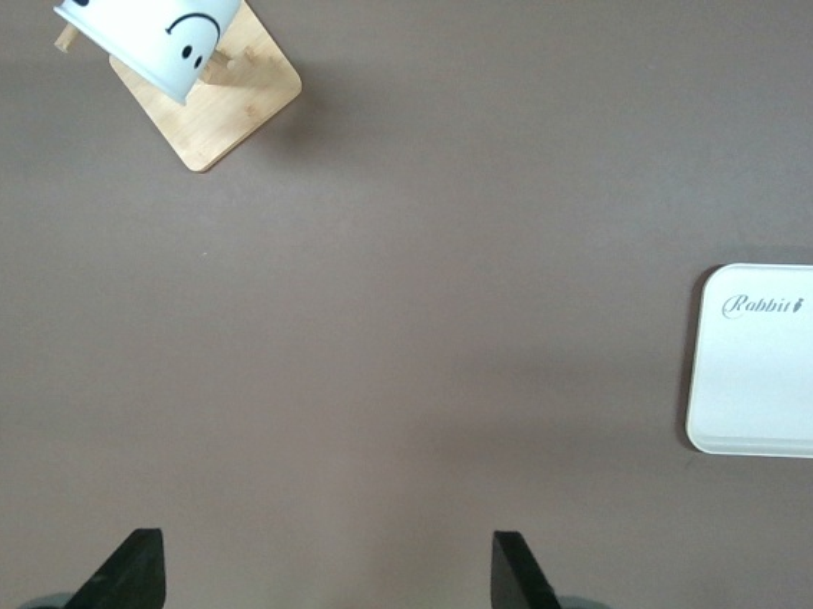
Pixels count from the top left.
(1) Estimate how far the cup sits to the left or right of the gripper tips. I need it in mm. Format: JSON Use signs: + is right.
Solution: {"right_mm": -120}
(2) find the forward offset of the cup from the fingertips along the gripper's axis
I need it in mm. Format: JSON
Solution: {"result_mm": 221}
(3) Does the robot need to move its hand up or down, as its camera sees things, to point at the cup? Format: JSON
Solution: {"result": "up"}
